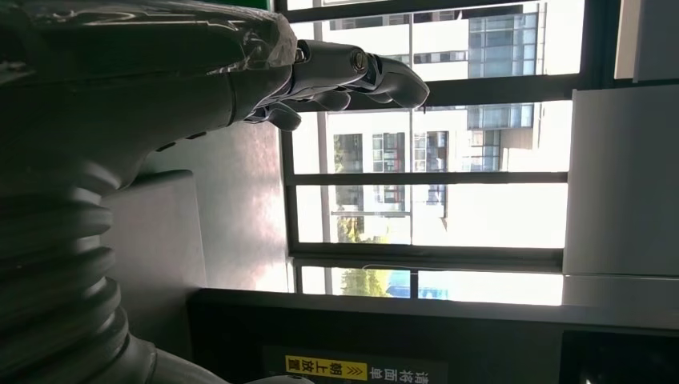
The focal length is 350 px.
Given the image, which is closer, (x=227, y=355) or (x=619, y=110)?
(x=227, y=355)

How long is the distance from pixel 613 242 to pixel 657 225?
0.22 meters

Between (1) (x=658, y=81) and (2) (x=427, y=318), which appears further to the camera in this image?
(1) (x=658, y=81)

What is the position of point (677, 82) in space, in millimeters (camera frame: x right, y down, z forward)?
(1736, -574, 1762)

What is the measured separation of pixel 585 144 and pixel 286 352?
213.2cm

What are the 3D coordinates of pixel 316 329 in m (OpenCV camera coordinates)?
(-0.022, 0.128, 0.327)

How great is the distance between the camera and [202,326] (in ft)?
1.17

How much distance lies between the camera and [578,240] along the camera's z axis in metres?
1.94

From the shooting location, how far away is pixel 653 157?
180.1 cm

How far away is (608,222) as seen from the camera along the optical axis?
6.197 feet

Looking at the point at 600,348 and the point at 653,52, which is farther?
the point at 653,52

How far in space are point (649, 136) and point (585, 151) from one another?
11.71 inches

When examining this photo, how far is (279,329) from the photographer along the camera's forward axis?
336 mm

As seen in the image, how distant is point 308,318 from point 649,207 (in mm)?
2257

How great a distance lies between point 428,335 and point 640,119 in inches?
86.30

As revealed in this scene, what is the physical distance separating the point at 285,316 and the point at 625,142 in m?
2.21

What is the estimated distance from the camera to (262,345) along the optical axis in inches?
13.48

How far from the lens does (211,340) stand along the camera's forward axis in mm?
355

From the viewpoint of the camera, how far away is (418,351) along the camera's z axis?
309 mm

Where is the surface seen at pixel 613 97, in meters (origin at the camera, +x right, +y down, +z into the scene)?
(1.468, -0.518, 1.832)

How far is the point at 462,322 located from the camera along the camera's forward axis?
29.8 centimetres
